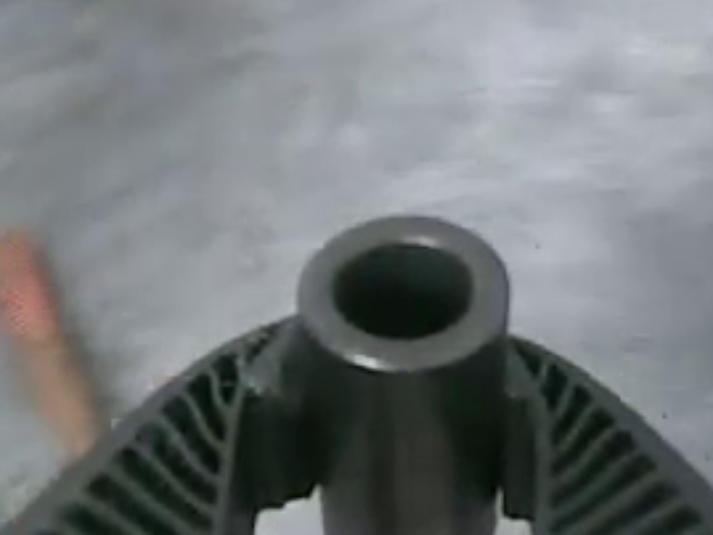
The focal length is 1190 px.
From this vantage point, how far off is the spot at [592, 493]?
103mm
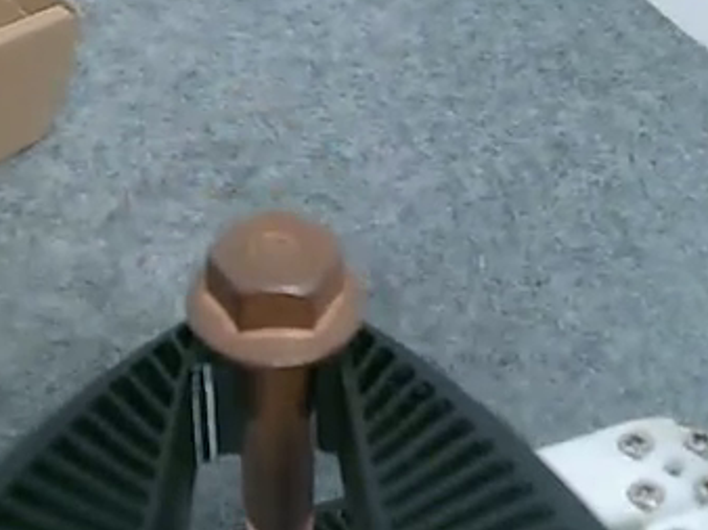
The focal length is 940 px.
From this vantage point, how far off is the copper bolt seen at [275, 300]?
115mm
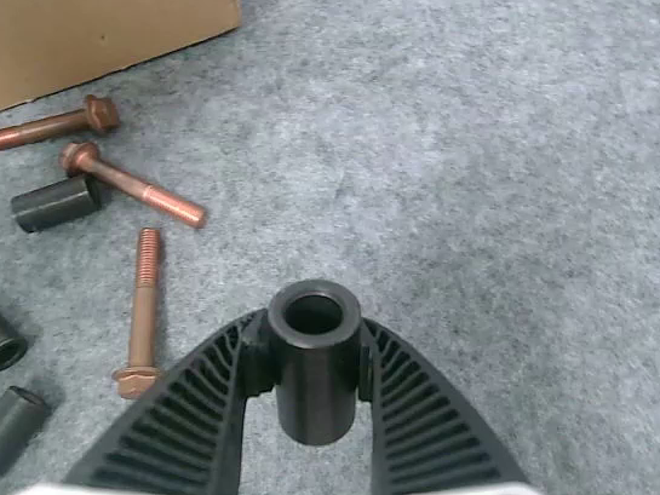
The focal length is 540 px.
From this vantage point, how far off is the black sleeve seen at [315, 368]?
114mm
